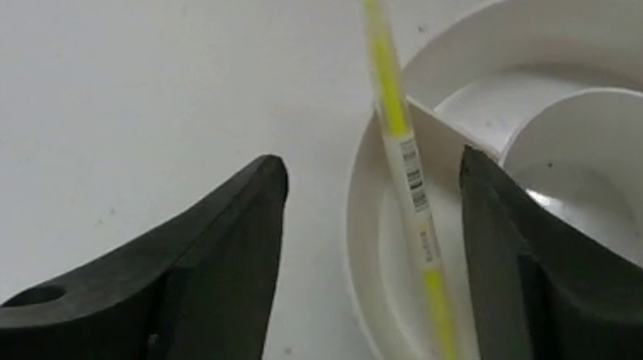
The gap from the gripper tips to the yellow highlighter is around 5.9 centimeters.
